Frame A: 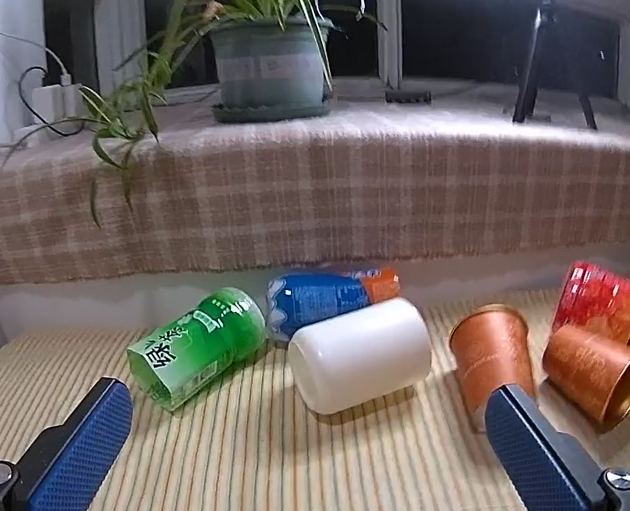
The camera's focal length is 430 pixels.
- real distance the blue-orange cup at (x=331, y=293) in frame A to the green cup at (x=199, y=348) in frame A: 12.5cm.
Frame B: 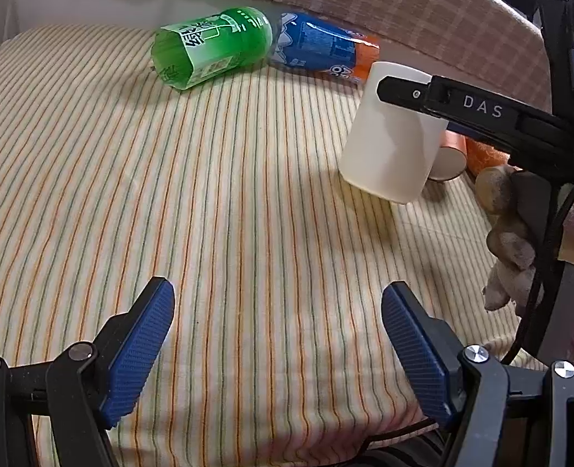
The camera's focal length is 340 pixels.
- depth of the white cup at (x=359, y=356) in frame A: 29.9cm.
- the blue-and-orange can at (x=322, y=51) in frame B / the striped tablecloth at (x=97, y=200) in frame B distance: 27.5cm.
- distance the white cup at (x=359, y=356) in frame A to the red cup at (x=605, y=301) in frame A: 24.2cm.
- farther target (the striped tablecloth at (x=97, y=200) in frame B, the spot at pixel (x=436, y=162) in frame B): The spot at pixel (x=436, y=162) in frame B.
